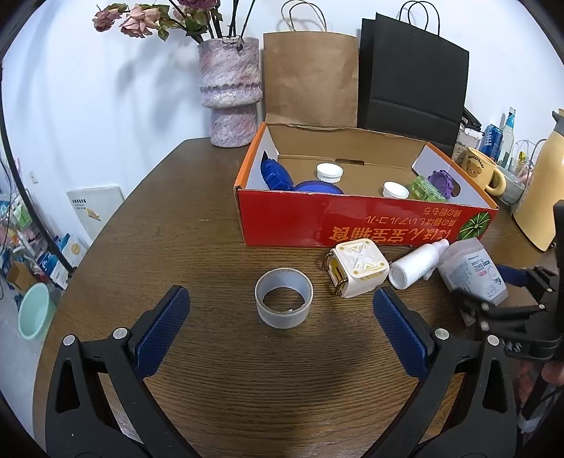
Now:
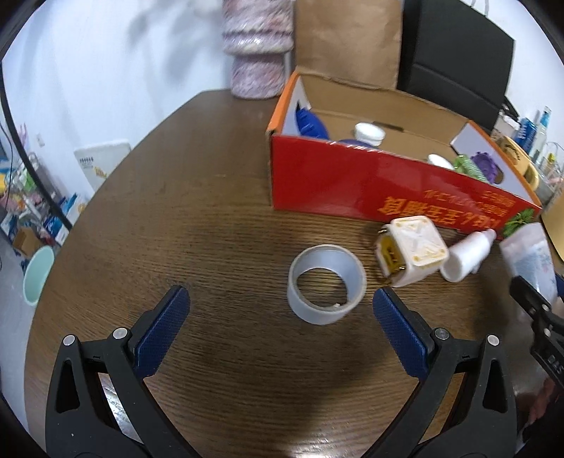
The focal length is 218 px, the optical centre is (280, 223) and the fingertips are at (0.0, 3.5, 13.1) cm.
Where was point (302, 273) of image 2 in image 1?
[268, 292]
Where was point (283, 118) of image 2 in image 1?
[248, 173]
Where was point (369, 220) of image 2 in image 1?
[324, 247]
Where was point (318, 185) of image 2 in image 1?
[277, 224]
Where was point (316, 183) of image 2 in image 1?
[276, 223]
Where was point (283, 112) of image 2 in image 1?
[248, 167]
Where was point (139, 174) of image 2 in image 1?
[136, 220]
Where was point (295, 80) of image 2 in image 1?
[263, 132]
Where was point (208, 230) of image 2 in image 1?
[196, 264]
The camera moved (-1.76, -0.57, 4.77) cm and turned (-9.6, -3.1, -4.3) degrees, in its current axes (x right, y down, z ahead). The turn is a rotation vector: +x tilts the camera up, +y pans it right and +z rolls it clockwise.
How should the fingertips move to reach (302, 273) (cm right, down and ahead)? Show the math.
Same point in image 1: (268, 292)
Lens distortion: small
With the camera's turn undone = (268, 292) rotated by (9.6, 3.1, 4.3) degrees = (276, 253)
Disparity in x = 276 - 302 = -26 px
Pixels from centre = 276 - 280 = -4 px
Depth = (focal length × move right - pixels from centre × move ahead) / disparity = (218 × (-1.76) - (-4) × 4.77) / (-26) = (-383.68 - (-19.08)) / (-26) = -364.6 / (-26) = 14.0 cm
Right of the camera = (x - centre x) × depth / focal length = (302 - 280) × 14.0 / 218 = 1.4 cm
Down from the camera = (y - centre y) × depth / focal length = (273 - 223) × 14.0 / 218 = 3.2 cm
From the fingertips = (right, down, depth) - fingertips = (1.4, 3.2, 14.0) - (0.0, 3.5, 13.1) = (1.4, -0.3, 0.9) cm
Between the fingers? maybe
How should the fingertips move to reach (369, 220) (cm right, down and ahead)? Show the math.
Same point in image 1: (324, 247)
Lens distortion: too large to triangulate
Depth by eye ≈ 17.3 cm
Right of the camera ≈ 7.5 cm
Down from the camera ≈ -0.3 cm
From the fingertips = (right, down, depth) - fingertips = (7.5, -0.3, 17.3) - (0.0, 3.5, 13.1) = (7.5, -3.8, 4.2) cm
Between the fingers? no
